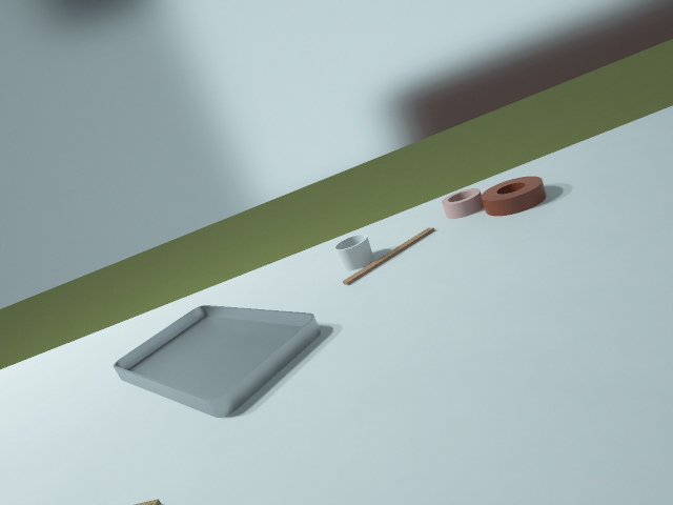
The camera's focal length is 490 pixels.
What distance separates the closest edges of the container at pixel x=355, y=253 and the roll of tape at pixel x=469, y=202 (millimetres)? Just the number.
106

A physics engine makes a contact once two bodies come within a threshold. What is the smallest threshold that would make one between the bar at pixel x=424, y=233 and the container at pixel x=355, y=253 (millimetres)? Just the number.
11

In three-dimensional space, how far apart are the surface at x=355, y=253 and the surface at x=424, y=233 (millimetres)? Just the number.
88

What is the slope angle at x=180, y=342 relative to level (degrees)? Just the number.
0

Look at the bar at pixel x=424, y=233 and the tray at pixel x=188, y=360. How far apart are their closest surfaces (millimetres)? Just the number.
79

